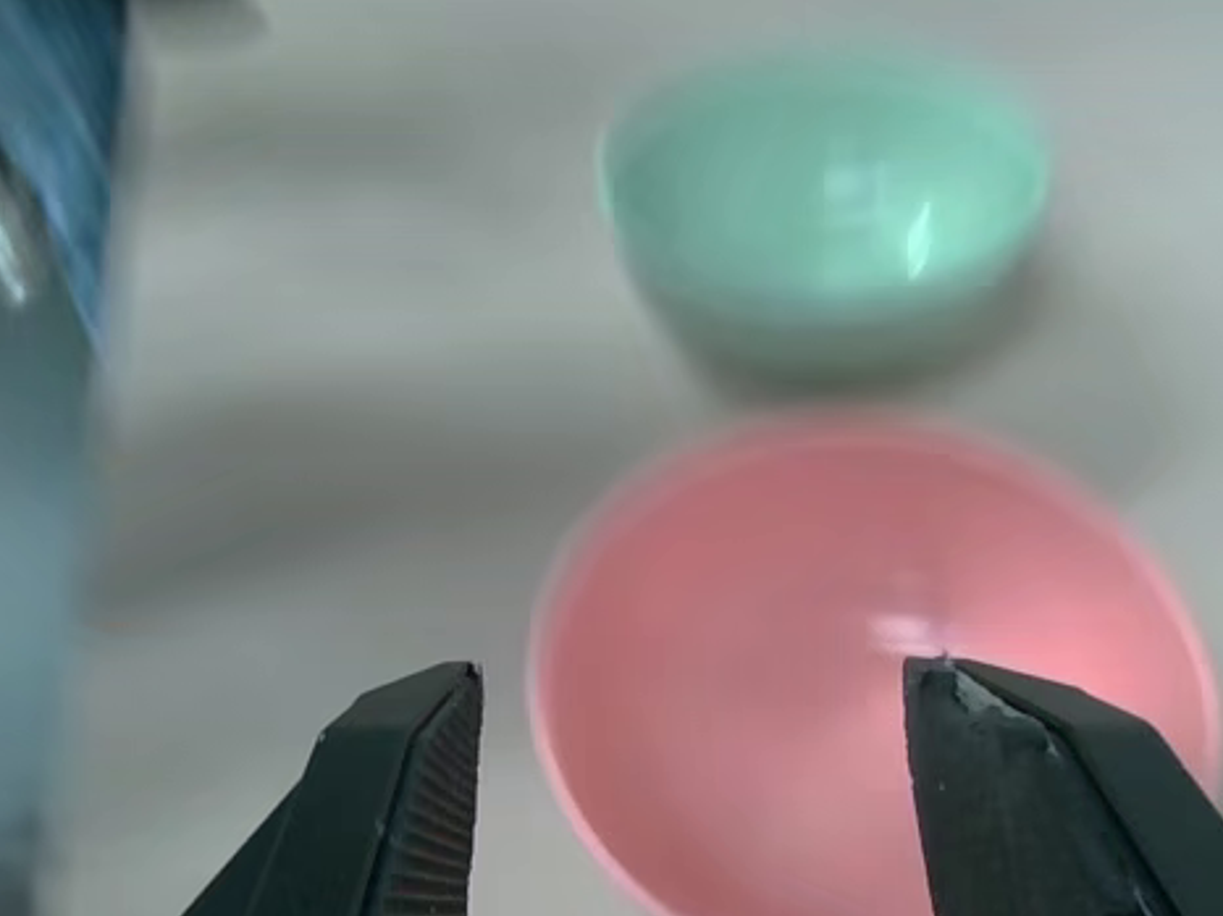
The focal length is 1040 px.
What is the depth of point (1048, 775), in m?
0.072
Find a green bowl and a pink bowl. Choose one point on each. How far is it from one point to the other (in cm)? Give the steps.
Green bowl: pixel (828, 213), depth ≈ 36.7 cm
Pink bowl: pixel (843, 565), depth ≈ 27.0 cm
Difference across the image ≈ 12.8 cm
Depth difference = 36.7 - 27.0 = 9.7 cm
Total distance = sqrt(difference across the image^2 + depth difference^2) = sqrt(12.8^2 + 9.7^2) = 16.1 cm
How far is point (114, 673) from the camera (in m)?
0.293
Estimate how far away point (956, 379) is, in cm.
32.5
